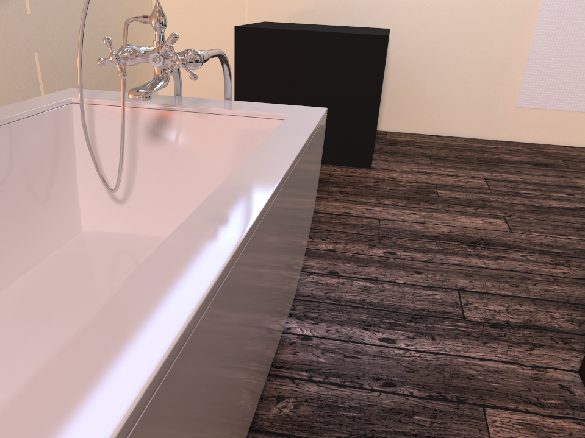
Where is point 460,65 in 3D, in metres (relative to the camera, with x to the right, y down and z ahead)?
(1.25, -1.14, 4.07)

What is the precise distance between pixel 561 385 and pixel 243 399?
3.37 ft

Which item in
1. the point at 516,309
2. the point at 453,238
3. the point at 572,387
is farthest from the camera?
the point at 453,238

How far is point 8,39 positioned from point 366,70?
6.15 ft

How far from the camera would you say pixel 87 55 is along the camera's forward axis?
3433 millimetres

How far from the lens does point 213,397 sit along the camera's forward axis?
668 millimetres

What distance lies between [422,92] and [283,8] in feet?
4.04

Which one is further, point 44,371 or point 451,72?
point 451,72

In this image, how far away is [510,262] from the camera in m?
2.19

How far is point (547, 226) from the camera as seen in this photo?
259cm

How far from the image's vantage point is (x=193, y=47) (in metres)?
4.36

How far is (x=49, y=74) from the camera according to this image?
10.0ft

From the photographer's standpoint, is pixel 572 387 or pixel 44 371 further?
pixel 572 387

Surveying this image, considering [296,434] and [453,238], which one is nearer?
[296,434]

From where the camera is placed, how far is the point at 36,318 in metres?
1.16

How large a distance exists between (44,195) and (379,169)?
2.26 metres

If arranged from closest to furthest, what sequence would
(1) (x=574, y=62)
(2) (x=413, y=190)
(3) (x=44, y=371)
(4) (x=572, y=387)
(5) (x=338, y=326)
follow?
1. (3) (x=44, y=371)
2. (4) (x=572, y=387)
3. (5) (x=338, y=326)
4. (2) (x=413, y=190)
5. (1) (x=574, y=62)

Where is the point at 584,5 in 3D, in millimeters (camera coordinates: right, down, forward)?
(2010, -1474, 3779)

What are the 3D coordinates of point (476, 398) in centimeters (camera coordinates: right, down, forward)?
(49, 48, 143)

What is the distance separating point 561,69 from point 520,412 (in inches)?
130

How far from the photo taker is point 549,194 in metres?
3.04

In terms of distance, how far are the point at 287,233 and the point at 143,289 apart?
1.84ft

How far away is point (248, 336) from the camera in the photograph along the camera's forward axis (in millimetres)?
845
